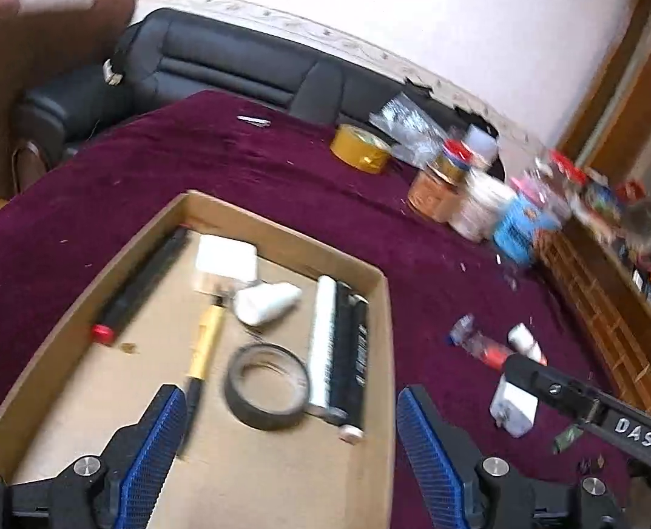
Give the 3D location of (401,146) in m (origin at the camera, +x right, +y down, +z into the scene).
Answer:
(0.302, -0.462, 1.393)

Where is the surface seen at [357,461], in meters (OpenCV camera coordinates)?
(0.023, 0.126, 0.216)

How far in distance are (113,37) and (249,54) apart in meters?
0.633

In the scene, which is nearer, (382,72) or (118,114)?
(118,114)

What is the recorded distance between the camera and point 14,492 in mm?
52

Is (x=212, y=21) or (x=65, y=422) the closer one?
(x=65, y=422)

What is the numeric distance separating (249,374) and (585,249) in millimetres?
1400

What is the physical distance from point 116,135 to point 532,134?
6.422ft

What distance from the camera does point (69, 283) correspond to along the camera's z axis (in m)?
0.221

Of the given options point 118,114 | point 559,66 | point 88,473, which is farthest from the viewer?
point 559,66

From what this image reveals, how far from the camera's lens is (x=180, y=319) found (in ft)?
0.809

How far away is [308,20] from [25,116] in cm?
122.4

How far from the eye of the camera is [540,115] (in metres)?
1.629

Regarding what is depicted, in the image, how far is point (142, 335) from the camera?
22.1 centimetres

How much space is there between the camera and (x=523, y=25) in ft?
4.487

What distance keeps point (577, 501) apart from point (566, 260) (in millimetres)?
1489

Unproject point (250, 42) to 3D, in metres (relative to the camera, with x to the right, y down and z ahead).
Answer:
(-0.282, -0.919, 1.313)

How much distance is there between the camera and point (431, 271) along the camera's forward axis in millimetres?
468

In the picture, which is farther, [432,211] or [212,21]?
[212,21]

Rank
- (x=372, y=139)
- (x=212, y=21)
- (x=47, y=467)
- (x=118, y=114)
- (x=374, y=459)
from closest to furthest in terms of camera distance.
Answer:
(x=47, y=467), (x=374, y=459), (x=372, y=139), (x=118, y=114), (x=212, y=21)

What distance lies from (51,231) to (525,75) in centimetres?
201.5

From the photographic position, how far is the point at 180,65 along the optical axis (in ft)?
4.248

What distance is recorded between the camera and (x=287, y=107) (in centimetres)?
140.7
